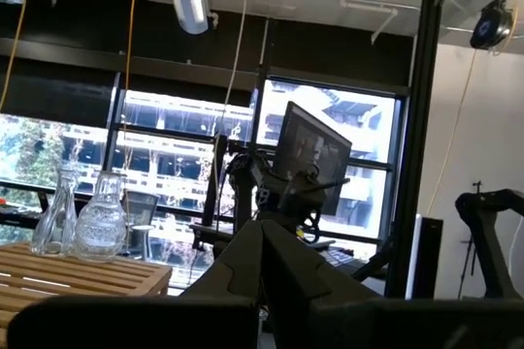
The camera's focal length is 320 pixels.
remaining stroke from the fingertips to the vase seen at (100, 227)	31 centimetres
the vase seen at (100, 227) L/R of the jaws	left
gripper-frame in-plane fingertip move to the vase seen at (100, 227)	left: 20 centimetres, then down: 17 centimetres
